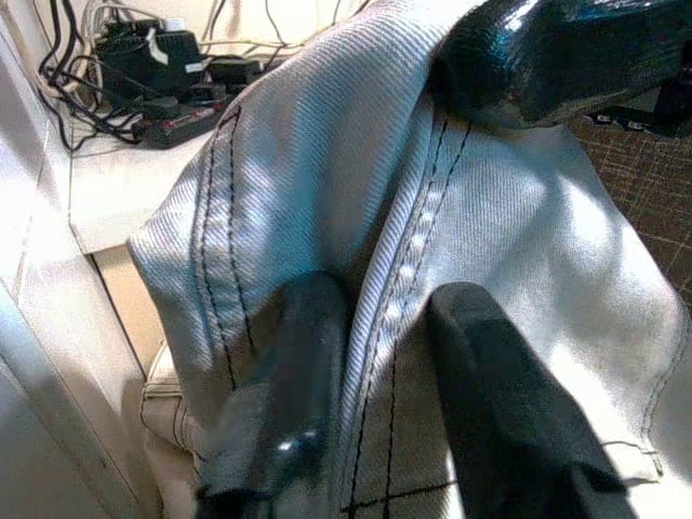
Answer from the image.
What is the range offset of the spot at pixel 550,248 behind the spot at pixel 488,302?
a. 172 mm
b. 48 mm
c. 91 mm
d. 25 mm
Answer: d
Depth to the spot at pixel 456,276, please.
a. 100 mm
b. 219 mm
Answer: a
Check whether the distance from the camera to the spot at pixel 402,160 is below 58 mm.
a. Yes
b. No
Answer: b
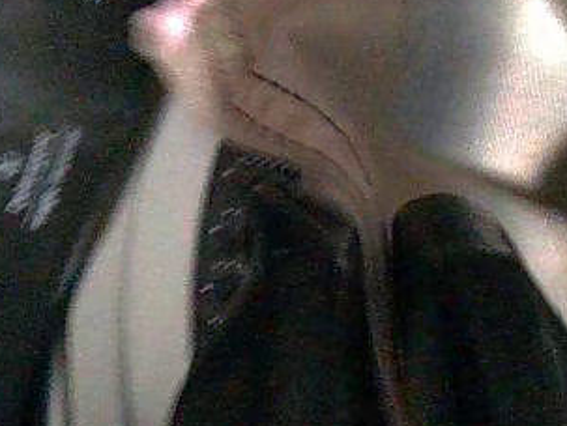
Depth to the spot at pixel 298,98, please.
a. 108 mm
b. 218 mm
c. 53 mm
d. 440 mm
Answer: a
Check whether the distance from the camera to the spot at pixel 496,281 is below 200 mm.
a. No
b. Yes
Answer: b
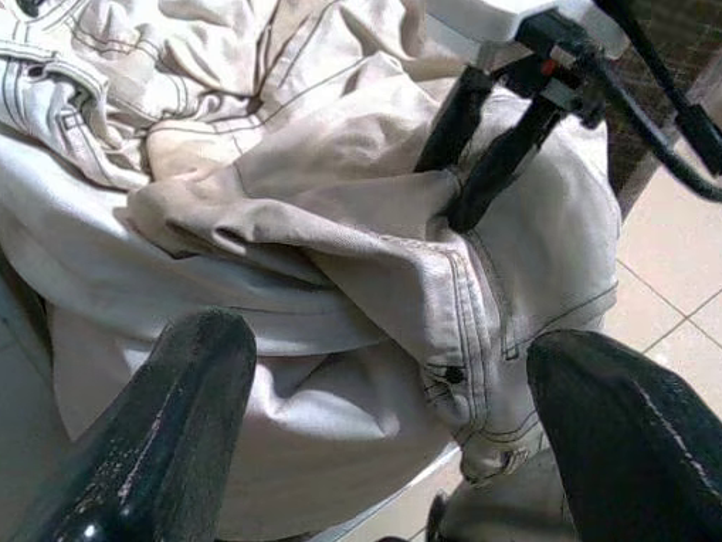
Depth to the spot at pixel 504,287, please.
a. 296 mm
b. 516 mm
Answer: a
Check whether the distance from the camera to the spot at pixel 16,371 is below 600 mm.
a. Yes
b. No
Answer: a
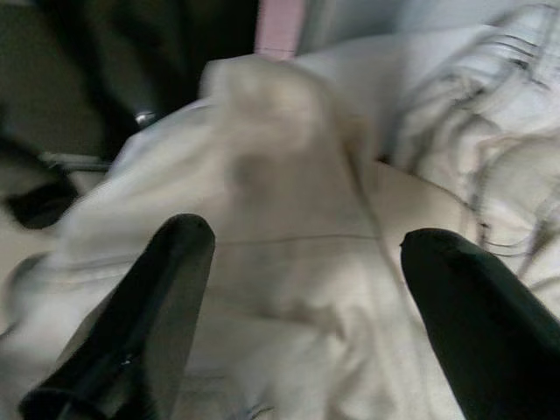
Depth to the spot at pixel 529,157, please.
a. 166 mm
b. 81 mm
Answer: a
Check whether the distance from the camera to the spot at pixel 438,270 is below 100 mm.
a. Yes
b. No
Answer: a
